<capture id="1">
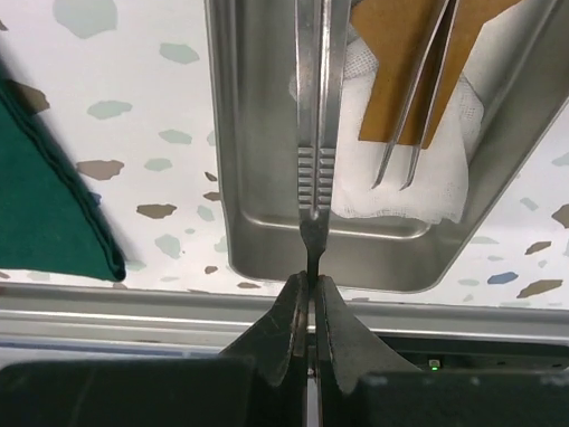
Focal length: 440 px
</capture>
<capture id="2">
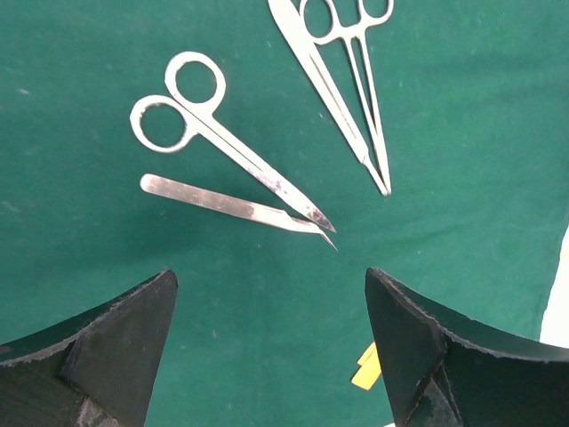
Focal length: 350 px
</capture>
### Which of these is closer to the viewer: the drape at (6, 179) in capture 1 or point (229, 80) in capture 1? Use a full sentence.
In the depth comparison of the drape at (6, 179) in capture 1 and point (229, 80) in capture 1, the closer one is point (229, 80) in capture 1.

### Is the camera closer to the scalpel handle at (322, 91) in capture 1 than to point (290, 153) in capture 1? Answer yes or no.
Yes.

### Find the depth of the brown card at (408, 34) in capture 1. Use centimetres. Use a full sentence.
The photo places the brown card at (408, 34) in capture 1 at a depth of 12.1 cm.

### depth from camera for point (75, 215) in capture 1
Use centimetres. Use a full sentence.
The range from the camera to point (75, 215) in capture 1 is 20.4 cm.

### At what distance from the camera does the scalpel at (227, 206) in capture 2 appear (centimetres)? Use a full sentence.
Seen from the camera, the scalpel at (227, 206) in capture 2 lies at a depth of 19.6 cm.

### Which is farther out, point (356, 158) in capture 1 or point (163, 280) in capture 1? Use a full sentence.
Comparing how far point (356, 158) in capture 1 and point (163, 280) in capture 1 are from the camera, the farther is point (163, 280) in capture 1.

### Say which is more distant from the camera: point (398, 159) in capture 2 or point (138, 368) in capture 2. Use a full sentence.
Between point (398, 159) in capture 2 and point (138, 368) in capture 2, the more distant from the lens is point (398, 159) in capture 2.

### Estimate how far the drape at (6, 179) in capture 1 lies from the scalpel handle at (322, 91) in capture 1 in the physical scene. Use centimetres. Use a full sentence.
The direct distance between the scalpel handle at (322, 91) in capture 1 and the drape at (6, 179) in capture 1 works out to 15.0 cm.

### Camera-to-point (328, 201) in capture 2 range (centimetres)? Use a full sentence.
From where the picture was taken, point (328, 201) in capture 2 is about 21.9 cm away.

